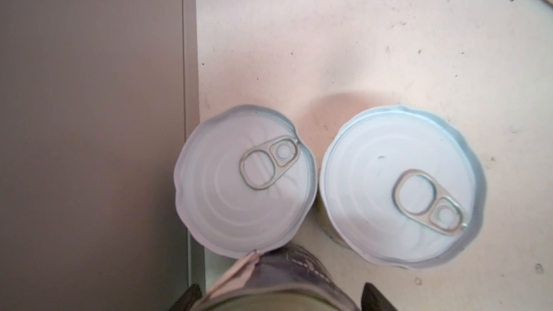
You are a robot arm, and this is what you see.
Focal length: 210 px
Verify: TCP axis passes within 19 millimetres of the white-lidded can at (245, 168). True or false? false
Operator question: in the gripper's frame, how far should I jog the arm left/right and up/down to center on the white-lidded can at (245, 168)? 16 millimetres to the left / 43 millimetres up
